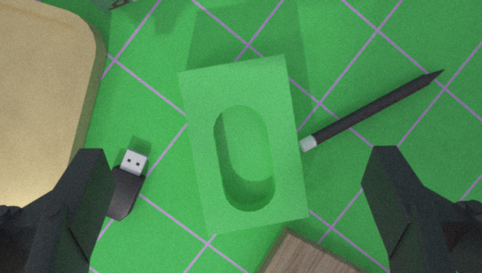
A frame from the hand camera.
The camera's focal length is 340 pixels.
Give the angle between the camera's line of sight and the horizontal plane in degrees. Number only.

84

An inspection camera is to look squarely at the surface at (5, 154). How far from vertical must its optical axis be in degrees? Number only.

0

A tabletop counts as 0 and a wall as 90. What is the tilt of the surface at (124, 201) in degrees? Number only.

0

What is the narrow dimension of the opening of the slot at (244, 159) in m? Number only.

0.03

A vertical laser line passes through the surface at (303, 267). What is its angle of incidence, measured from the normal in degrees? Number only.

0

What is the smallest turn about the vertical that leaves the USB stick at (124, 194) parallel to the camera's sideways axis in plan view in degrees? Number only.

66

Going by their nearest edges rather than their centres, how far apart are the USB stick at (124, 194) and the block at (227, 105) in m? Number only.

0.03

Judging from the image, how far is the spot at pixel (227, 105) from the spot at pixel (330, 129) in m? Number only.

0.07

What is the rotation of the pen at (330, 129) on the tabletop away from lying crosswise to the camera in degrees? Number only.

28

